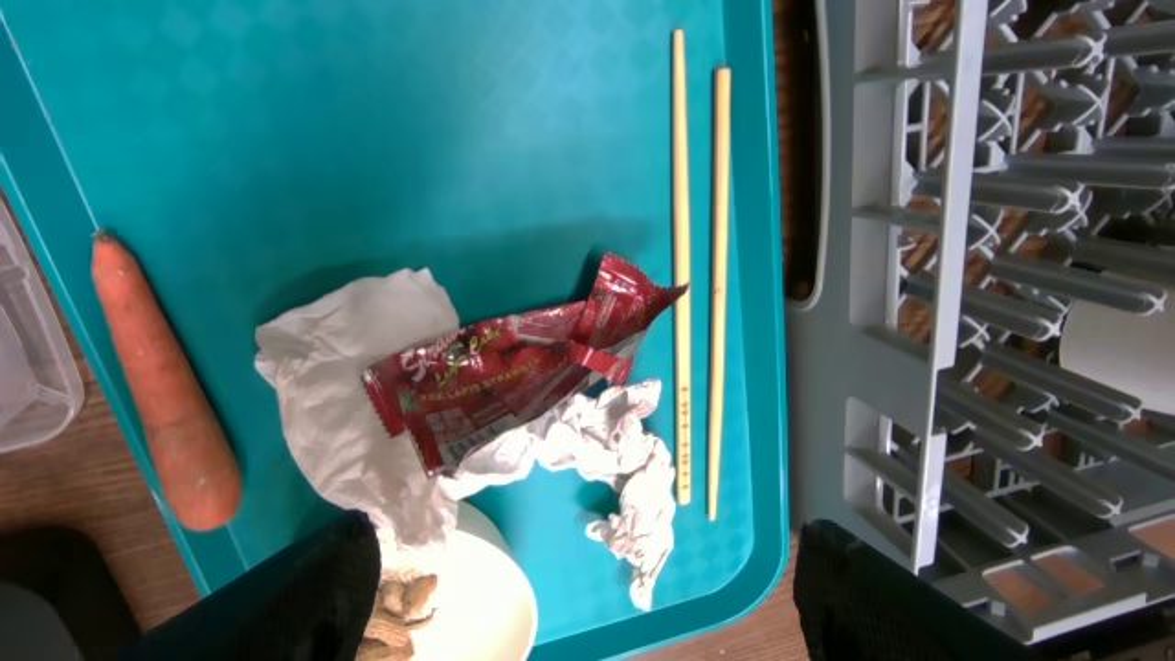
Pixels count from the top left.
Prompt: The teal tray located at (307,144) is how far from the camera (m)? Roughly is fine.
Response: 0.24 m

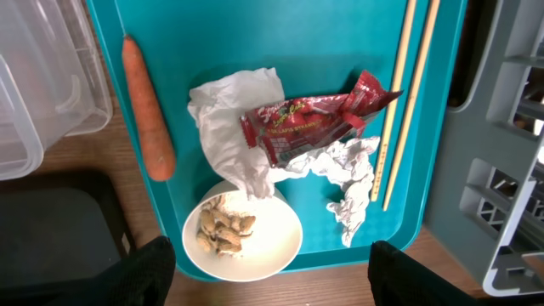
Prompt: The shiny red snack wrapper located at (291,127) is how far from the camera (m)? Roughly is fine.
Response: 0.24 m

